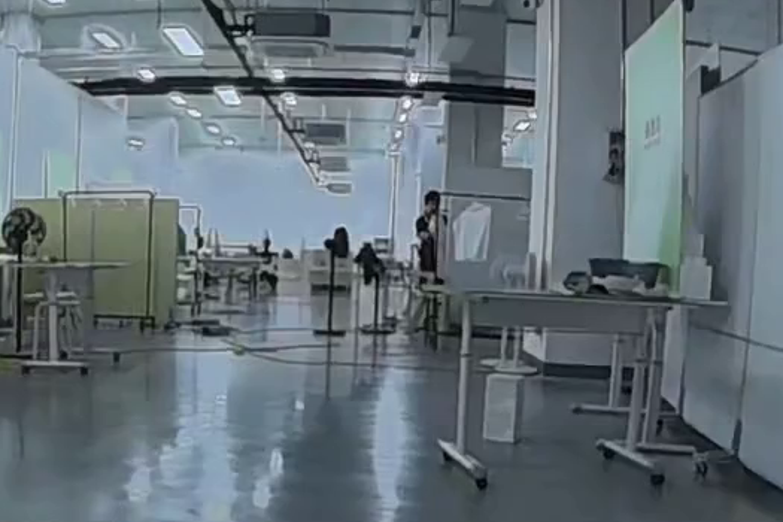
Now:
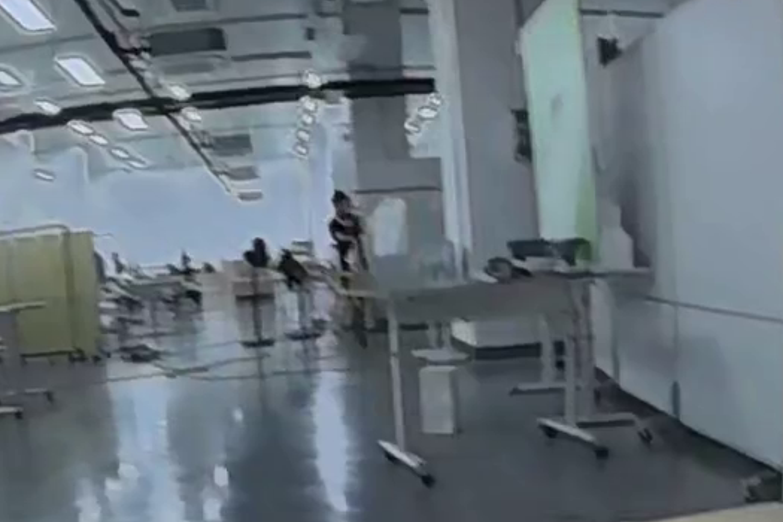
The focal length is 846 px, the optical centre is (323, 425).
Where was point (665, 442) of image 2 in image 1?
[721, 478]
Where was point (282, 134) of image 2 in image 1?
[377, 130]
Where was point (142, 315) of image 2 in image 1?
[217, 291]
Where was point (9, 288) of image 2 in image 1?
[90, 246]
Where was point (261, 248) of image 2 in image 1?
[343, 239]
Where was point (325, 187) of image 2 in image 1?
[414, 186]
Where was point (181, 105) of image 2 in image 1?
[279, 87]
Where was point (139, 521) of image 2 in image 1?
[189, 487]
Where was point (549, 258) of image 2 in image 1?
[628, 279]
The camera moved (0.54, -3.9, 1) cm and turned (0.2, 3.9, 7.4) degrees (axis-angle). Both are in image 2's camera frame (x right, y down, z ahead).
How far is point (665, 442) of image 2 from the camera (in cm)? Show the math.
Same point in image 1: (721, 478)
Lens distortion: too large to triangulate
Depth ≈ 344.4 cm
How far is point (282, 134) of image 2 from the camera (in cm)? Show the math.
Same point in image 1: (377, 130)
Lens distortion: too large to triangulate
Depth ≈ 708.2 cm
